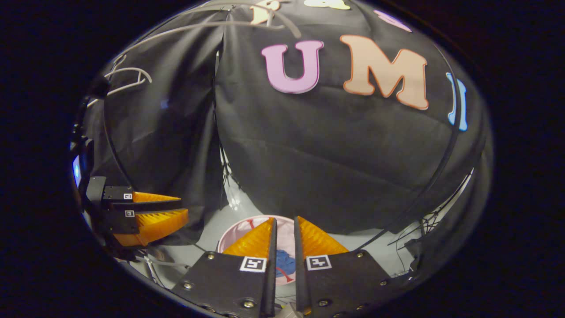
> Pixel (237,136) is further than pixel (314,258) by how much in inches? Round it.
28 in
> Of pixel (262,81) and pixel (350,81), is the latter farther from the camera? Write 1 for yes and 0 for no.
0
> For this image, is pixel (225,118) less than 10 in away from the camera? Write 1 for yes and 0 for no.
0
> i need the depth for pixel (216,111)
I need it in inches. Round it.
28 in
> Is pixel (225,179) less than 30 in from the camera? Write 1 for yes and 0 for no.
0
> How far apart are pixel (216,111) and pixel (225,118) in real space, point to point in inches? Round it.
3 in
